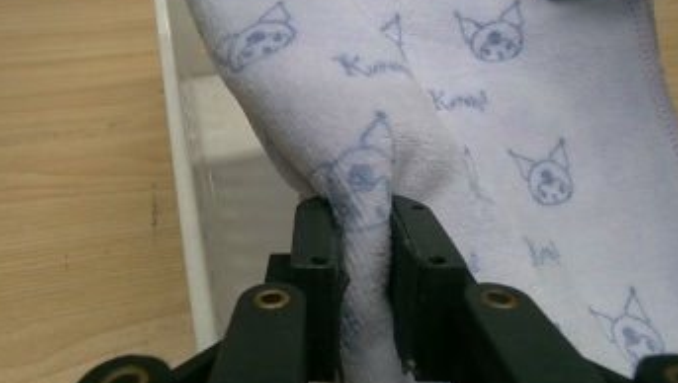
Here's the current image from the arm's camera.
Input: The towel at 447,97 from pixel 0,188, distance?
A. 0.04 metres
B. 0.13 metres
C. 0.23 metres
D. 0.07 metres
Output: C.
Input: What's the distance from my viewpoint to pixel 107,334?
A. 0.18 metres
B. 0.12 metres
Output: A.
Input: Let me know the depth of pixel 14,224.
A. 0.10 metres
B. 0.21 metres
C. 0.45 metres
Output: B.
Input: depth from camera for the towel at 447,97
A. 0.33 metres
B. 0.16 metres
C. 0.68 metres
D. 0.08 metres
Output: B.
